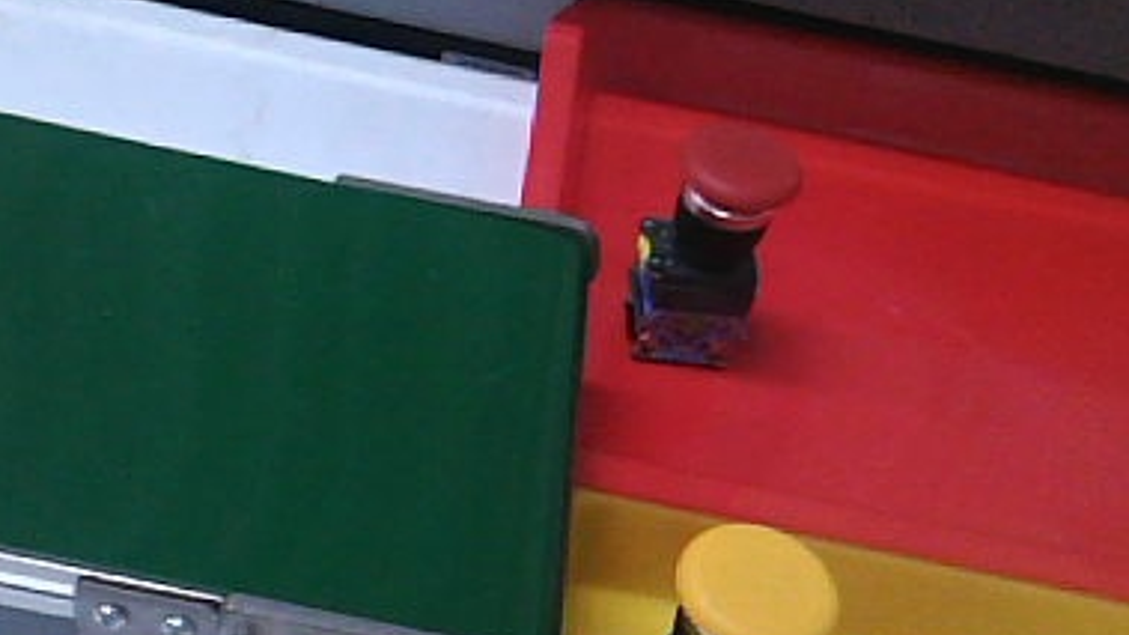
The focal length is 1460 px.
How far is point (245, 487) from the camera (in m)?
0.349
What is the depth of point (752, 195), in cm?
43.7
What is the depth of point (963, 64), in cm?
56.3
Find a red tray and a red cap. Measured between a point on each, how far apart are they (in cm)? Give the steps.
Red tray: at (1035, 356), depth ≈ 51.8 cm
Red cap: at (743, 168), depth ≈ 44.3 cm
Offset in the image plane ≈ 13.2 cm
Depth offset = 51.8 - 44.3 = 7.5 cm
Distance = √(offset in the image plane² + depth offset²) = √(13.2² + 7.5²) = 15.2 cm
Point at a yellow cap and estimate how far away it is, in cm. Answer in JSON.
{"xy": [758, 594], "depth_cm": 33.8}
